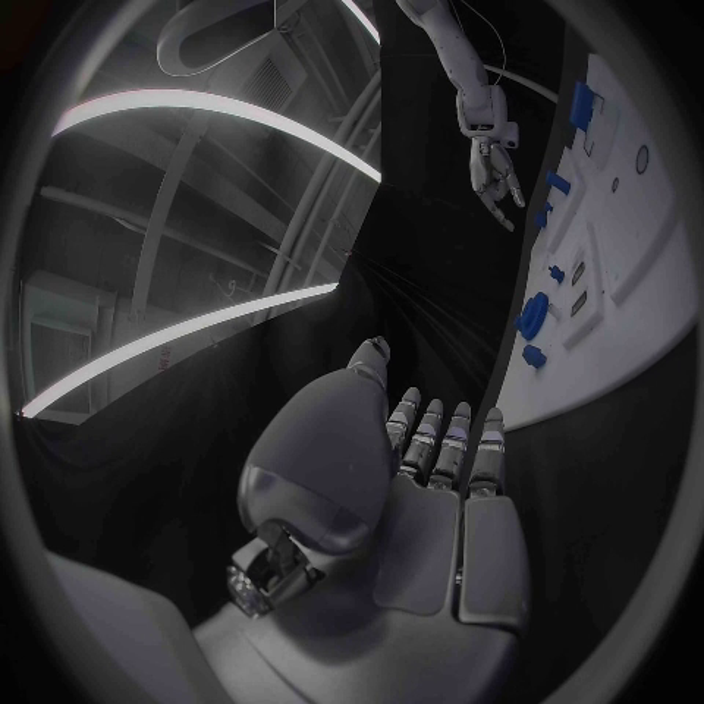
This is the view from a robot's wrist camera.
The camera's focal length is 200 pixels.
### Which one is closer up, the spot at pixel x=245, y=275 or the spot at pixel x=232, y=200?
spot at pixel x=232, y=200

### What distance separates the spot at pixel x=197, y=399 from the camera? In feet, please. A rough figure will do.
2

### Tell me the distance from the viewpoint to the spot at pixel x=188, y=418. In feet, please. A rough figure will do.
2

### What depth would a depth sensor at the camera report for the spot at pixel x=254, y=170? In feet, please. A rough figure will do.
6

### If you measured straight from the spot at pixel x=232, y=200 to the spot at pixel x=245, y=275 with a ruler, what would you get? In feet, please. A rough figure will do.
3

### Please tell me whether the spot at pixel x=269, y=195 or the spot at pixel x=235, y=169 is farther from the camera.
spot at pixel x=269, y=195

